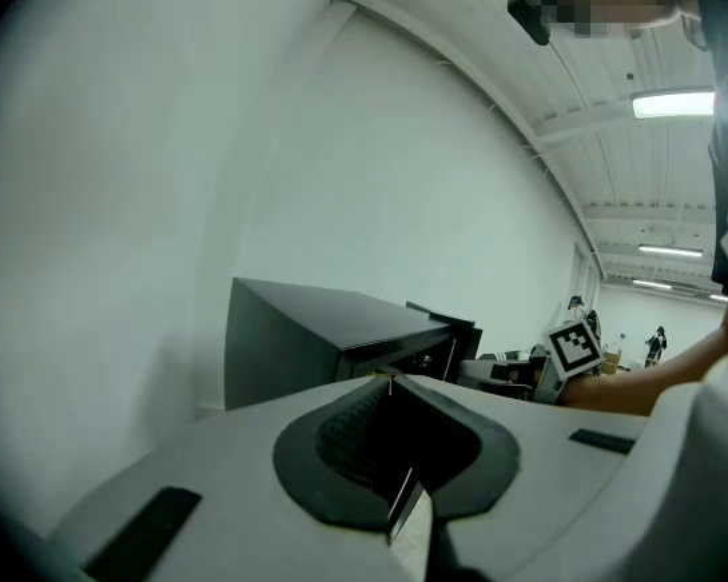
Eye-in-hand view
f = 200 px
[request] Give the 3D distance separating the spot at pixel column 568, row 243 and the spot at pixel column 221, row 203. A rough figure will do.
[reply] 3.8 metres
[request] What's nearer the camera in this picture, the spot at pixel column 480, row 150 or the spot at pixel column 333, row 98?
[reply] The spot at pixel column 333, row 98
[request] Say whether the spot at pixel column 516, row 279 is located less than 0.7 metres from the camera that shot this. Reply YES or NO.
[reply] NO
[request] How much distance lies between the spot at pixel column 516, row 279 and the spot at pixel column 486, row 254, point to point? A rough figure will do.
[reply] 0.6 metres
[request] Find out if the spot at pixel column 568, row 243 is farther than 5 metres from the camera
Reply YES or NO.
[reply] NO
[request] What's the length of the vector from the spot at pixel column 518, row 220 to the spot at pixel column 333, row 98? A rough figure will do.
[reply] 1.7 metres
